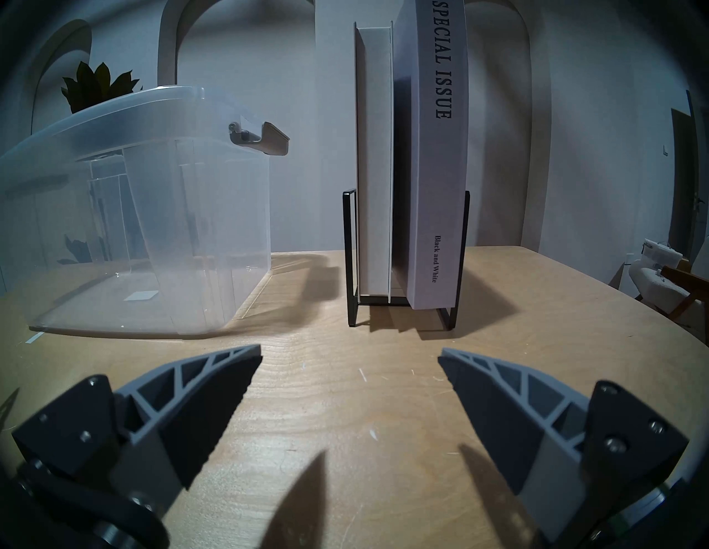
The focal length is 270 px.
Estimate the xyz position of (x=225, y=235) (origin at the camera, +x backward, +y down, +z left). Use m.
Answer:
(-0.267, -0.040, 0.127)

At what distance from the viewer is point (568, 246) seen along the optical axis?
1531 millimetres

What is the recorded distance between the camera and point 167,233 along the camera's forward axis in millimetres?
226

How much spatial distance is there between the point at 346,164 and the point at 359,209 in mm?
1185

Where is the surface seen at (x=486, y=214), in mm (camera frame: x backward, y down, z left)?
(-1633, -377, -851)

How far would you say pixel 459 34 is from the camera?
0.171 meters

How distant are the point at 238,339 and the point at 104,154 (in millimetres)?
211

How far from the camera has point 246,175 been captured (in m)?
0.315

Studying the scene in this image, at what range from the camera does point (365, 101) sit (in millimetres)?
206

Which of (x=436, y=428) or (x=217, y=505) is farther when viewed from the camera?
(x=436, y=428)

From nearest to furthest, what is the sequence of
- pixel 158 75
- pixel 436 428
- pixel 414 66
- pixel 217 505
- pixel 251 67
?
pixel 217 505
pixel 436 428
pixel 414 66
pixel 158 75
pixel 251 67

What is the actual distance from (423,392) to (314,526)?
11.4cm

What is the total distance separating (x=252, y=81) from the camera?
1.304m

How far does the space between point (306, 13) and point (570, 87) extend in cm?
152.5

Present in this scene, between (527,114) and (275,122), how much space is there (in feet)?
4.890

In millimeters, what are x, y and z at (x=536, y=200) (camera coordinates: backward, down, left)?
(-1527, -452, -1134)

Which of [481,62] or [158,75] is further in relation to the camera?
[481,62]

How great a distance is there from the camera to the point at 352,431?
0.542 feet

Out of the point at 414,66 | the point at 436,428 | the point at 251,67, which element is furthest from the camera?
the point at 251,67

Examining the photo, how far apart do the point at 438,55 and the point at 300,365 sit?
27.1 centimetres

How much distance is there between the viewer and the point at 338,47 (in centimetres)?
113.2

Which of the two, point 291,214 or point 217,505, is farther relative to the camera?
point 291,214

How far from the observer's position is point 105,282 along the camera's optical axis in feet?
0.806
